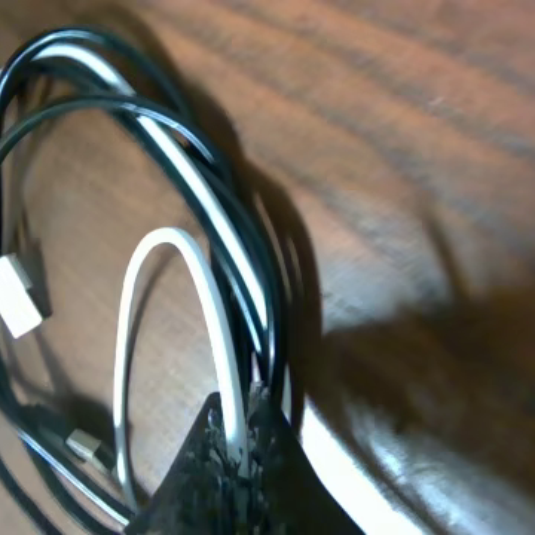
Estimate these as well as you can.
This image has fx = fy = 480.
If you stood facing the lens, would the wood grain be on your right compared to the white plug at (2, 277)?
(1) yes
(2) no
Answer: 2
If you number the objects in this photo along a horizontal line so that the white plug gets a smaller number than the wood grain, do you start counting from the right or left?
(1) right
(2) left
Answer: 2
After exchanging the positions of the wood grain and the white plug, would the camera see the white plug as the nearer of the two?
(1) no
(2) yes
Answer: 2
